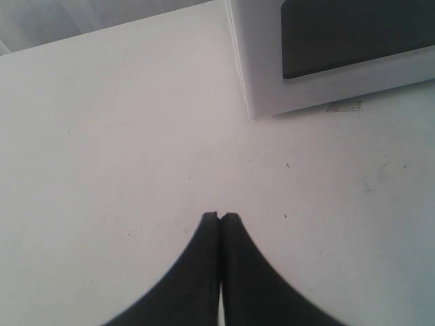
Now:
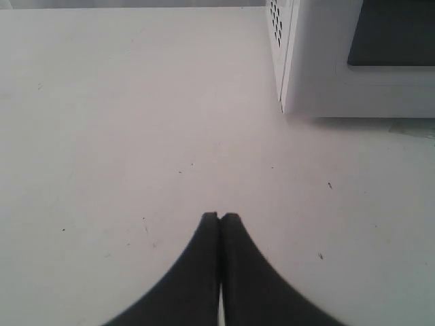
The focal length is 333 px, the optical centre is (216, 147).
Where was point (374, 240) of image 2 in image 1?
[317, 199]
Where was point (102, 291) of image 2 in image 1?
[164, 267]
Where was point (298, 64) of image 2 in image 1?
[250, 91]
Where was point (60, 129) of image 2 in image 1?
[98, 164]
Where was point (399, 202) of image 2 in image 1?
[332, 168]
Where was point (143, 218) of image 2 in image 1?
[174, 217]
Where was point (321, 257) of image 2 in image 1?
[286, 217]
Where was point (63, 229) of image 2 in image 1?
[128, 236]
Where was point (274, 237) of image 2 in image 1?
[256, 211]
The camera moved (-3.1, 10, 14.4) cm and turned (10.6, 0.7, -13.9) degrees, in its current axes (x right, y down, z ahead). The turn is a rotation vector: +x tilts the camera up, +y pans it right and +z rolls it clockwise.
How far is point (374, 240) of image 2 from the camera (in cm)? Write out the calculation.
Same point in image 1: (317, 199)
Lens distortion: small
Without the rotation = (317, 199) rotated by (-10.6, -0.7, 13.9) degrees = (294, 288)
Disparity in x = 294 - 374 = -80 px
Pixels from centre = 294 - 216 = 78 px
Depth = (focal length × move right - pixels from centre × move ahead) / disparity = (333 × (-3.1) - 78 × 14.4) / (-80) = (-1032.3 - 1123.2) / (-80) = -2155.5 / (-80) = 26.9 cm
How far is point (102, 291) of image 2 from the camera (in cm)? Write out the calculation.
Same point in image 1: (164, 267)
Lens distortion: small
Without the rotation = (164, 267) rotated by (-10.6, -0.7, 13.9) degrees = (118, 324)
Disparity in y = 324 - 291 = 33 px
Pixels from centre = 324 - 147 = 177 px
Depth = (focal length × move down - pixels from centre × move ahead) / disparity = (333 × 10 - 177 × 14.4) / 33 = (3330 - 2548.8) / 33 = 781.2 / 33 = 23.7 cm
